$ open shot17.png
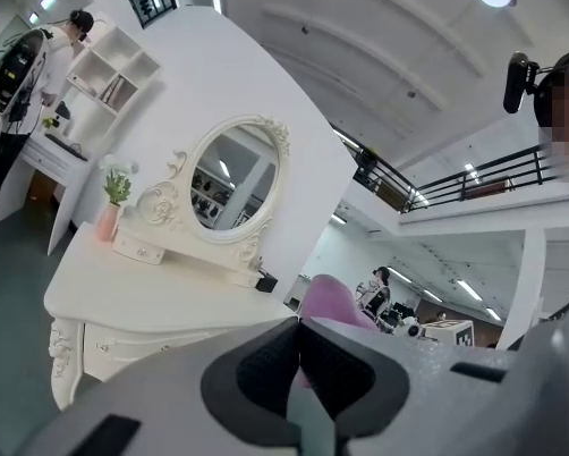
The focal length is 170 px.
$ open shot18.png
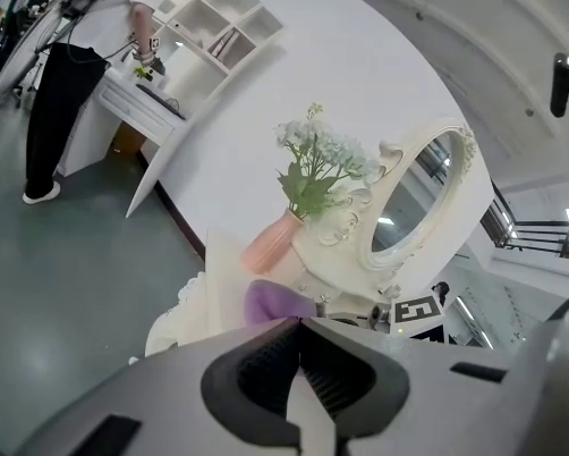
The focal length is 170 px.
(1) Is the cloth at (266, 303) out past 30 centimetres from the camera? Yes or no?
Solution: No
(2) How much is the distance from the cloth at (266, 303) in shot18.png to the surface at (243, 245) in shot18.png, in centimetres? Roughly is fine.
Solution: 16
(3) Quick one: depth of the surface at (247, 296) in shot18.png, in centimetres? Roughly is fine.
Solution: 23
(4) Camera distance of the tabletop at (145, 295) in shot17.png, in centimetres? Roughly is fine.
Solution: 37
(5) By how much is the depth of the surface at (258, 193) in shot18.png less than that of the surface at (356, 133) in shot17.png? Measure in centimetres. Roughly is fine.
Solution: 376
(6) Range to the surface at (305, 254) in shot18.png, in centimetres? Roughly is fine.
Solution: 30
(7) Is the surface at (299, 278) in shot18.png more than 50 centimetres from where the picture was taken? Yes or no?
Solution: No
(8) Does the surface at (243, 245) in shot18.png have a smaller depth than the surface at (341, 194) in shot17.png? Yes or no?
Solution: Yes
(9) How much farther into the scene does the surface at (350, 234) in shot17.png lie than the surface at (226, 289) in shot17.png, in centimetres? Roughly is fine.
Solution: 335
